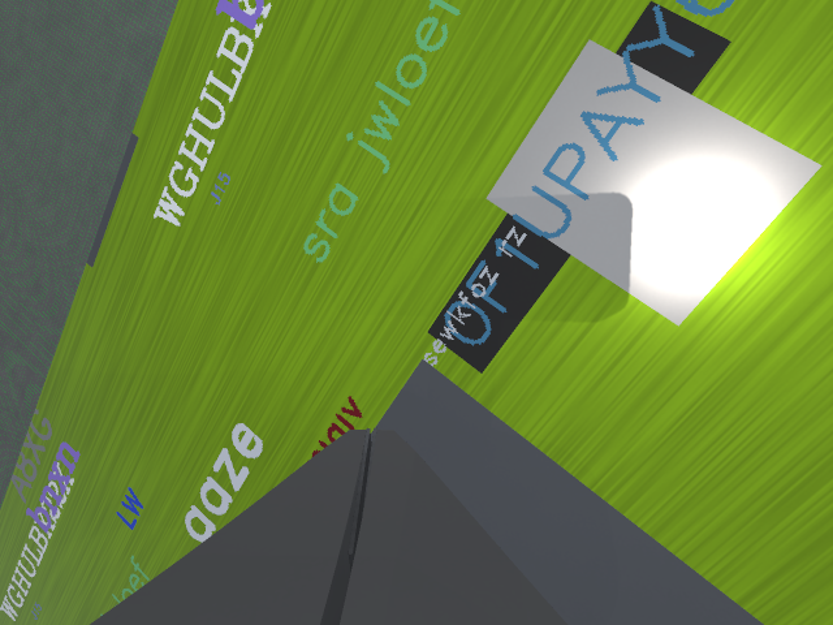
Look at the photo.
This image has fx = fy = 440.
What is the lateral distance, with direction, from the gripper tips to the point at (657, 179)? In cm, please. right by 6.0 centimetres
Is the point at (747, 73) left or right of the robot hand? right
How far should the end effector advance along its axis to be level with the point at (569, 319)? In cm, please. 2.5 centimetres
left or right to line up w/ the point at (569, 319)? right
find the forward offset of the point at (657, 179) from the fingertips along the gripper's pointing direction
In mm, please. 32 millimetres
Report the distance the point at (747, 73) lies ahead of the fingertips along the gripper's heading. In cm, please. 3.5 centimetres
